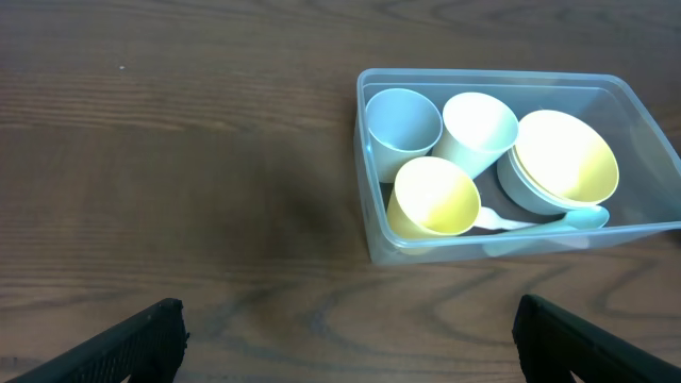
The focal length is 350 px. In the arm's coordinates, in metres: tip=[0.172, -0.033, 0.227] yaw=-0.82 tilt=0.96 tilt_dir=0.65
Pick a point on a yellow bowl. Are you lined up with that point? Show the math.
Yellow bowl: pixel (566, 157)
Going straight down, the gripper lands at: (300, 358)
Gap right in the picture ≈ 0.300 m
Gap up in the picture ≈ 0.218 m
Picture right, in the arm's axes = (cos(yaw), sin(yaw)) = (cos(-0.82), sin(-0.82)) = (0.682, -0.731)
Picture up, in the arm's axes = (-sin(yaw), cos(yaw)) = (0.731, 0.682)
Move = gap right × picture right + gap up × picture up = 0.300 × (0.682, -0.731) + 0.218 × (0.731, 0.682) = (0.364, -0.071) m
Goal = tip + move = (0.172, -0.033) + (0.364, -0.071) = (0.536, -0.104) m
Distance to move = √(0.364² + (-0.071)²) = 0.371 m
Lined up (within 0.02 m)? 0.371 ≥ 0.02, so no
